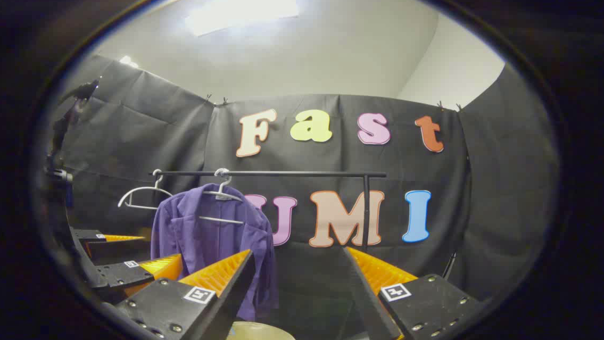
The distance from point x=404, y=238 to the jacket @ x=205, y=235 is 86.2cm.
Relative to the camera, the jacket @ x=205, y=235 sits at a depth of 44.9cm.
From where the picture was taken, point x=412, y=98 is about 131.3cm away.
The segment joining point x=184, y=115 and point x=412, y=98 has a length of 197.7cm.
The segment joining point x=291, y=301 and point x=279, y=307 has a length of 9.2cm.
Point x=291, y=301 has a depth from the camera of 64.3cm.
